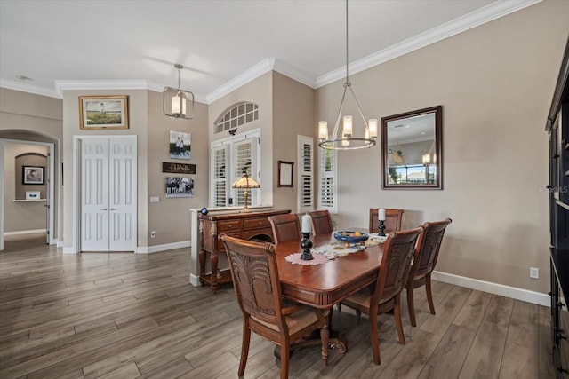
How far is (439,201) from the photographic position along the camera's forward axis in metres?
3.46

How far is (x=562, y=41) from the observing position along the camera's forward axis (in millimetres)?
2627

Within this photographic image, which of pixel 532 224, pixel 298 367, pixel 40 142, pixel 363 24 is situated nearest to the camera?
pixel 298 367

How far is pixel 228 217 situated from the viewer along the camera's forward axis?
10.7 feet

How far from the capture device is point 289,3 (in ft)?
9.68

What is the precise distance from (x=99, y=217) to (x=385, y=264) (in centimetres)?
556

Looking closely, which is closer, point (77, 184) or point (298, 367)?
point (298, 367)

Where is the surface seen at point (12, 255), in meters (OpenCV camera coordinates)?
(-5.38, 1.30, 4.99)

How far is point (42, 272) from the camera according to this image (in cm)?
394

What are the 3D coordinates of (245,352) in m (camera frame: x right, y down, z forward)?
(-0.27, 1.14, 1.77)

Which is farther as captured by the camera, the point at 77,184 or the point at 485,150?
the point at 77,184

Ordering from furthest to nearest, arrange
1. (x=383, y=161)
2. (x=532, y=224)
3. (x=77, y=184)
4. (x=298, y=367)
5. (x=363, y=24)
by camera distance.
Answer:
(x=77, y=184) > (x=383, y=161) > (x=363, y=24) > (x=532, y=224) > (x=298, y=367)

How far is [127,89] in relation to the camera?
16.7ft

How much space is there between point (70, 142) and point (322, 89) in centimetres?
509

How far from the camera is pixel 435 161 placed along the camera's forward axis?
3475 mm

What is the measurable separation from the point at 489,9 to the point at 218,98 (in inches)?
187

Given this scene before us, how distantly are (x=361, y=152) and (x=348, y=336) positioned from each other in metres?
2.92

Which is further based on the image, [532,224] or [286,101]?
[286,101]

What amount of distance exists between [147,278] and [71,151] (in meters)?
3.32

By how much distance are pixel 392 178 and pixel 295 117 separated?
2010mm

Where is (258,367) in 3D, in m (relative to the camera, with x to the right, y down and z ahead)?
(-0.19, 1.31, 1.86)

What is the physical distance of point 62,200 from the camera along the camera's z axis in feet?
19.4

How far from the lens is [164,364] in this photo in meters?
1.91
